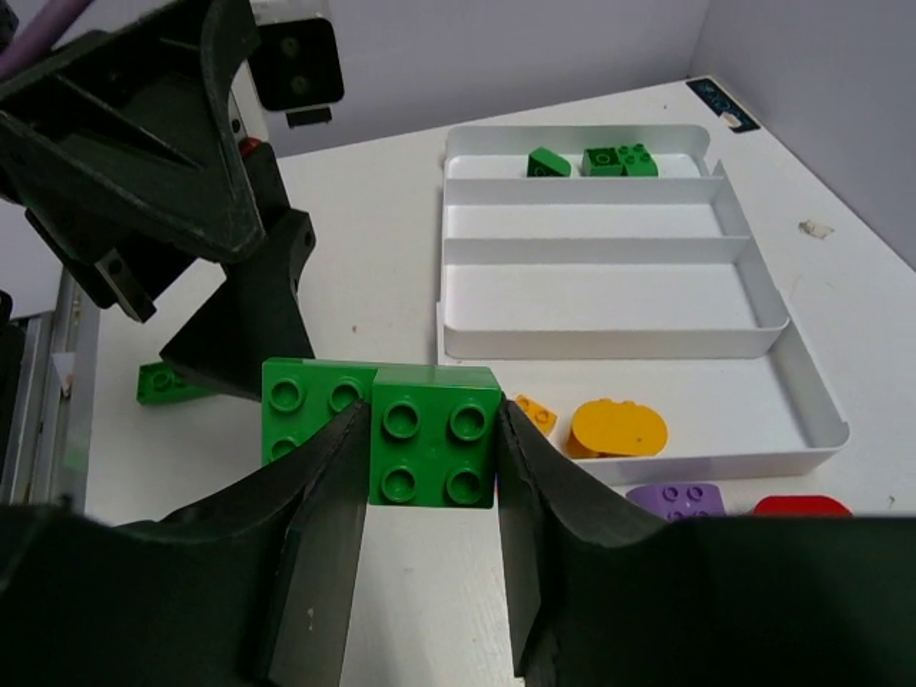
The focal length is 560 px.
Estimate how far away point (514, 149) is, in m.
0.584
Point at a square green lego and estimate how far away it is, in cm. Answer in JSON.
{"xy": [434, 414], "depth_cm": 13.8}
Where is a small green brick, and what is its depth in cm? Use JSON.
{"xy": [546, 163], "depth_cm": 53.5}
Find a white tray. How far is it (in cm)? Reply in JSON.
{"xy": [621, 289], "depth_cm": 48.1}
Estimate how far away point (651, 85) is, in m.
0.715
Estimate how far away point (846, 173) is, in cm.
53.8
